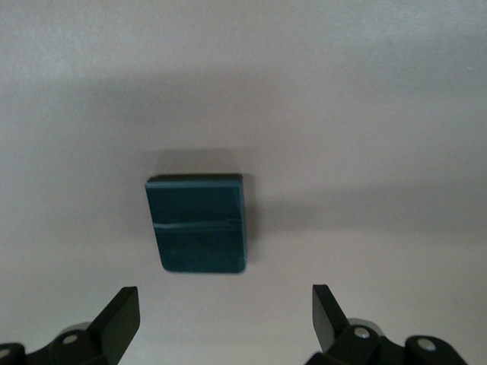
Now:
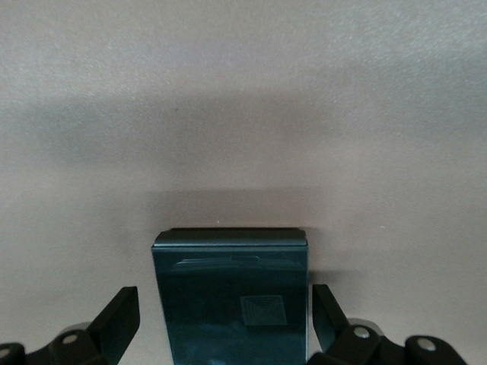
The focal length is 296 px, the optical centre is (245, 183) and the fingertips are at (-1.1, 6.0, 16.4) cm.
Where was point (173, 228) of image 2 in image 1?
[158, 175]
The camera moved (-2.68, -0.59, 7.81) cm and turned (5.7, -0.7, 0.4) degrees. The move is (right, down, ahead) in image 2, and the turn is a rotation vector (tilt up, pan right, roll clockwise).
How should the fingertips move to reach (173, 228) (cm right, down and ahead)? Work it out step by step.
In image 1: (158, 175)
Lens distortion: small
With the camera's turn undone = (158, 175) rotated by (-5.7, 0.7, -0.4) degrees = (162, 205)
Parallax in y = 205 - 228 = -23 px
Pixels from centre = 205 - 183 = 22 px
Depth = (focal length · move down - pixels from centre · move ahead) / parallax = (296 · (-0.59) - 22 · 7.81) / (-23) = (-174.64 - 171.82) / (-23) = -346.46 / (-23) = 15.1 cm
Right of the camera = (x - centre x) · depth / focal length = (173 - 245) · 15.1 / 296 = -3.7 cm
Down from the camera = (y - centre y) · depth / focal length = (228 - 183) · 15.1 / 296 = 2.3 cm
From the fingertips = (right, down, depth) - fingertips = (-3.7, 2.3, 15.1) - (-1.1, 6.0, 16.4) = (-2.6, -3.7, -1.3) cm
Would closing now pinch that exact spot? no
